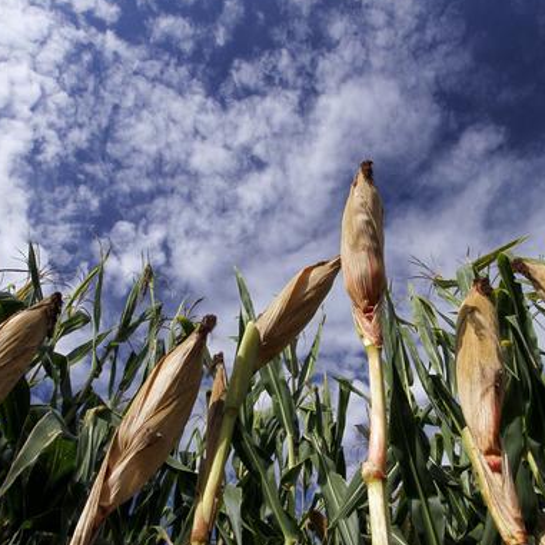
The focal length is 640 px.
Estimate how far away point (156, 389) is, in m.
0.74
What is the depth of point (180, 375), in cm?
74.2
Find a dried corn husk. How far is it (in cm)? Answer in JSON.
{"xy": [481, 371], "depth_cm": 74.2}
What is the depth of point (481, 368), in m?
0.74
